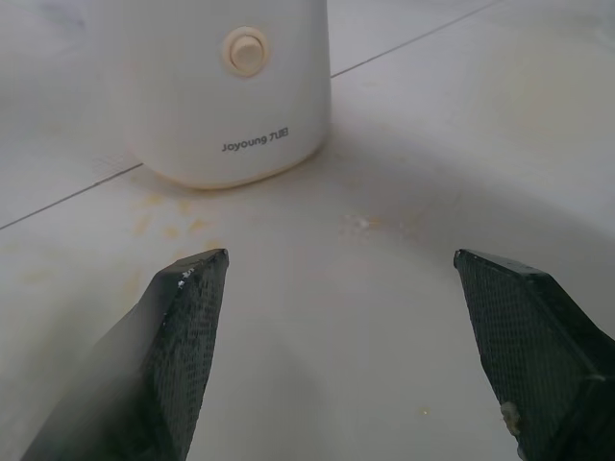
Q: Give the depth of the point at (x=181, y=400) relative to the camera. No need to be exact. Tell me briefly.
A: It's 6 cm away.
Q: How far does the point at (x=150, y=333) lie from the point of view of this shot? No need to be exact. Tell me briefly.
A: About 6 cm.
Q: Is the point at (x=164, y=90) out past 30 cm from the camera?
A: No
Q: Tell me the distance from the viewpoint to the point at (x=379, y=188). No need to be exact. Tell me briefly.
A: About 22 cm from the camera.
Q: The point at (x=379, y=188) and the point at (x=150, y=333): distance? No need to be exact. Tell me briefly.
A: Around 18 cm.
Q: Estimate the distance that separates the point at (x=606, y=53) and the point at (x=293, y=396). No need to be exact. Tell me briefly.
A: About 43 cm apart.
